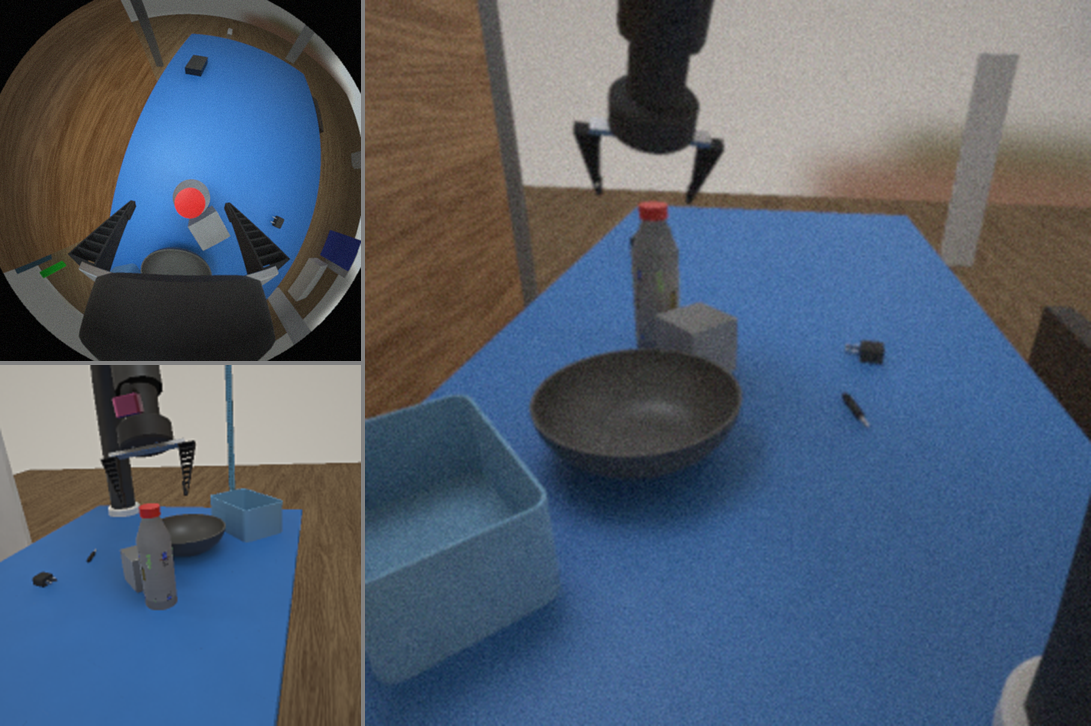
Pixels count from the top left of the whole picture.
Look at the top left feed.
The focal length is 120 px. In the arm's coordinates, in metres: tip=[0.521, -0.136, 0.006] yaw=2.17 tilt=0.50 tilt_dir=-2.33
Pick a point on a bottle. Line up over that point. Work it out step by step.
Bottle: at (191, 198)
Spot straight below the gripper: (181, 204)
Offset right in the image ≈ 0.009 m
Offset up in the image ≈ 0.006 m
Image right, in the arm's axes = (cos(yaw), sin(yaw)) = (cos(2.17), sin(2.17)) = (-0.564, 0.826)
Image up, in the arm's axes = (-sin(yaw), cos(yaw)) = (-0.826, -0.564)
Move = offset right × image right + offset up × image up = 0.009 × (-0.564, 0.826) + 0.006 × (-0.826, -0.564) = (-0.010, 0.004) m
Goal = tip + move = (0.521, -0.136) + (-0.010, 0.004) = (0.511, -0.132) m
Distance to move = √((-0.010)² + 0.004²) = 0.011 m
Lined up to begin with (within 0.02 m)? 0.011 < 0.02, so yes
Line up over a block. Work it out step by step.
Block: at (208, 228)
Spot straight below the gripper: (181, 204)
Offset right in the image ≈ 0.040 m
Offset up in the image ≈ -0.060 m
Image right, in the arm's axes = (cos(yaw), sin(yaw)) = (cos(2.17), sin(2.17)) = (-0.564, 0.826)
Image up, in the arm's axes = (-sin(yaw), cos(yaw)) = (-0.826, -0.564)
Move = offset right × image right + offset up × image up = 0.040 × (-0.564, 0.826) + (-0.060) × (-0.826, -0.564) = (0.027, 0.067) m
Goal = tip + move = (0.521, -0.136) + (0.027, 0.067) = (0.548, -0.069) m
Distance to move = √(0.027² + 0.067²) = 0.072 m
Lined up to begin with (within 0.02 m)? 0.072 ≥ 0.02, so no
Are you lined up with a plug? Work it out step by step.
Plug: at (277, 222)
Spot straight below the gripper: (181, 204)
Offset right in the image ≈ 0.226 m
Offset up in the image ≈ -0.070 m
Image right, in the arm's axes = (cos(yaw), sin(yaw)) = (cos(2.17), sin(2.17)) = (-0.564, 0.826)
Image up, in the arm's axes = (-sin(yaw), cos(yaw)) = (-0.826, -0.564)
Move = offset right × image right + offset up × image up = 0.226 × (-0.564, 0.826) + (-0.070) × (-0.826, -0.564) = (-0.070, 0.226) m
Goal = tip + move = (0.521, -0.136) + (-0.070, 0.226) = (0.451, 0.090) m
Distance to move = √((-0.070)² + 0.226²) = 0.237 m
Lined up (within 0.02 m)? 0.237 ≥ 0.02, so no
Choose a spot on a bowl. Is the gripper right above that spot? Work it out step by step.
Bowl: at (174, 262)
Spot straight below the gripper: (181, 204)
Offset right in the image ≈ -0.028 m
Offset up in the image ≈ -0.182 m
Image right, in the arm's axes = (cos(yaw), sin(yaw)) = (cos(2.17), sin(2.17)) = (-0.564, 0.826)
Image up, in the arm's axes = (-sin(yaw), cos(yaw)) = (-0.826, -0.564)
Move = offset right × image right + offset up × image up = -0.028 × (-0.564, 0.826) + (-0.182) × (-0.826, -0.564) = (0.166, 0.080) m
Goal = tip + move = (0.521, -0.136) + (0.166, 0.080) = (0.687, -0.056) m
Distance to move = √(0.166² + 0.080²) = 0.184 m
Lined up (within 0.02 m)? 0.184 ≥ 0.02, so no
